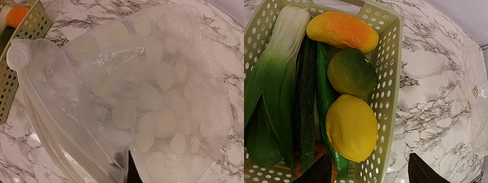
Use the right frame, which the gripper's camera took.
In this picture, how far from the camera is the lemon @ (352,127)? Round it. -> Approximately 14 cm.
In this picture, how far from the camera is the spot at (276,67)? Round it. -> Approximately 12 cm.
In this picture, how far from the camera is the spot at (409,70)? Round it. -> Approximately 27 cm.
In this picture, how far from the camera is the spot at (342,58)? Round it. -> Approximately 16 cm.
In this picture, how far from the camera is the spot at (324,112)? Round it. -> Approximately 17 cm.
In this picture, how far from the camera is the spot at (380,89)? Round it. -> Approximately 19 cm.
